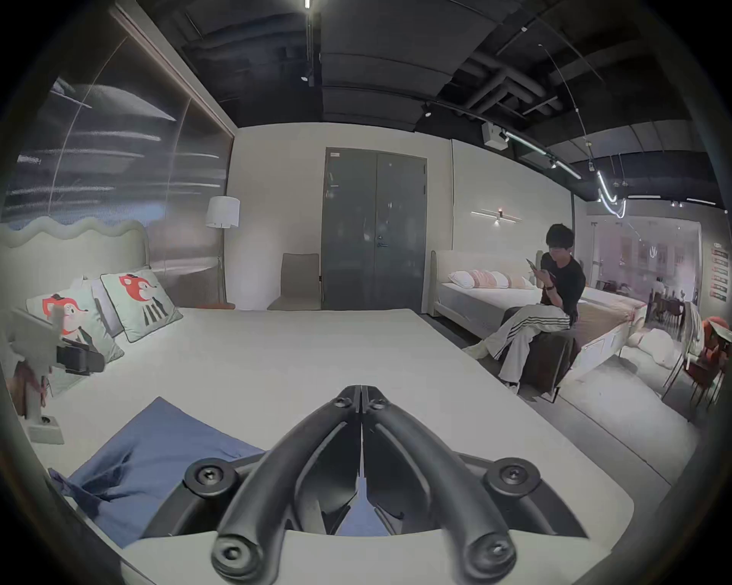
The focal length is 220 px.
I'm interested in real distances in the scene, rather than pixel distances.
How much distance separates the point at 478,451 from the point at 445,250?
2.841 metres

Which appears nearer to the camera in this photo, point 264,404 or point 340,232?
point 264,404

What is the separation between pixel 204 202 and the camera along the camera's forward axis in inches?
75.24

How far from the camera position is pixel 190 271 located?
5.910 feet

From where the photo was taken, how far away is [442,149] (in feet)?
8.963

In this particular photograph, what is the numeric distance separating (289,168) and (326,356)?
8.887 ft

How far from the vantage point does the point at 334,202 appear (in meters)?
2.664

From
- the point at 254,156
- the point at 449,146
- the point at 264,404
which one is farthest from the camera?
the point at 449,146

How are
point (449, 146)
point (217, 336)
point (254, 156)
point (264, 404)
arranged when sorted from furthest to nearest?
point (449, 146), point (254, 156), point (217, 336), point (264, 404)

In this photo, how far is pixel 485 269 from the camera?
9.407 feet

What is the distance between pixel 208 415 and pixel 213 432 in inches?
2.59

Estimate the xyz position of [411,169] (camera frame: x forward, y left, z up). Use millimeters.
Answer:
(2731, -650, 1783)

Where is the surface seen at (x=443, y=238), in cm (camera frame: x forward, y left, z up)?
(299.9, -114.8, 82.1)

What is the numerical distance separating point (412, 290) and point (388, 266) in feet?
1.690

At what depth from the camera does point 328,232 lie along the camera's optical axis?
272.6 centimetres

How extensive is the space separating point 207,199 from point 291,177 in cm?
112.4

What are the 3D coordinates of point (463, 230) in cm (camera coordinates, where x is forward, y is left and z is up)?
(298.7, -147.4, 95.3)

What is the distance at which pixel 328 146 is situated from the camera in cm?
248.6

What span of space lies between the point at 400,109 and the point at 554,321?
9.282 feet

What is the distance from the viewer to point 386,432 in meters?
0.074

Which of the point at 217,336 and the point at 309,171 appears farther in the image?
the point at 309,171

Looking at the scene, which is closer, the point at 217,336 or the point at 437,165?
the point at 217,336

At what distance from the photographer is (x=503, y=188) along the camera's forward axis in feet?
9.727
